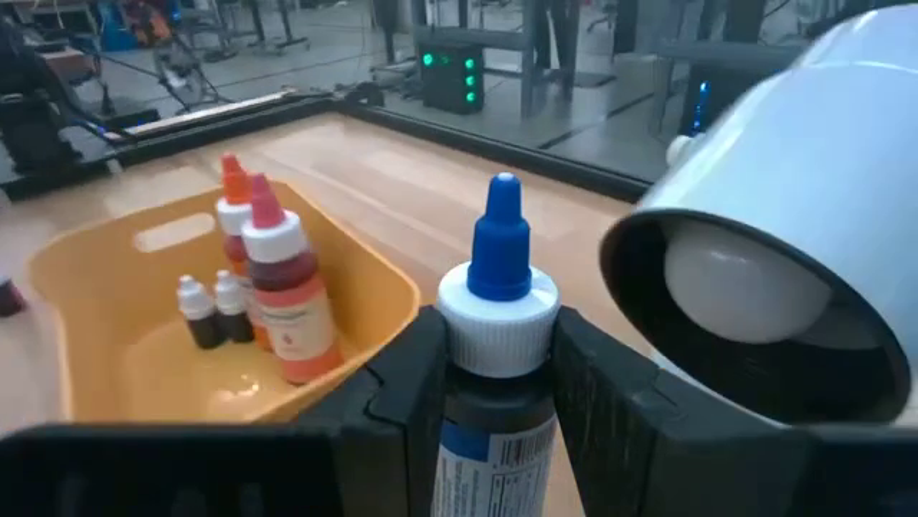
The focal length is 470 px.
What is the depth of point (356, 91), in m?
0.710
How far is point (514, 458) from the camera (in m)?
0.102
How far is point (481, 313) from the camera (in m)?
0.094
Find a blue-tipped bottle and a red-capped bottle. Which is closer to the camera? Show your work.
Blue-tipped bottle: at (498, 302), depth: about 9.7 cm
Red-capped bottle: at (289, 286), depth: about 22.2 cm
Comparison: 9.7 < 22.2
Closer: blue-tipped bottle
